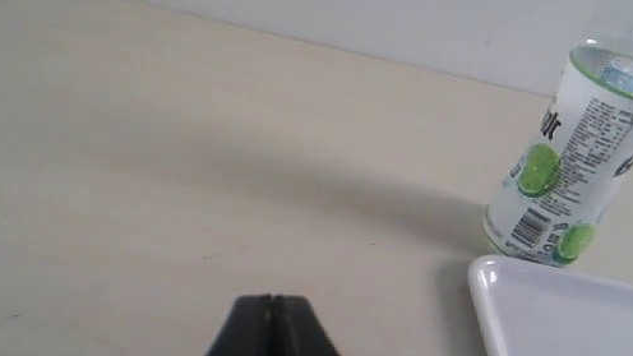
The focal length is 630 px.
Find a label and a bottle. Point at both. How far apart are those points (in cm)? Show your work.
Label: pixel (546, 209), depth: about 40.9 cm
Bottle: pixel (618, 92), depth: about 35.7 cm
Offset across the image: about 7.1 cm
Depth offset = 40.9 - 35.7 = 5.2 cm
Total distance = sqrt(offset across the image^2 + depth offset^2) = sqrt(7.1^2 + 5.2^2) = 8.8 cm
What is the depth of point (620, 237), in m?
0.494
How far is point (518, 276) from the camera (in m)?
0.416
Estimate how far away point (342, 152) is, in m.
0.502
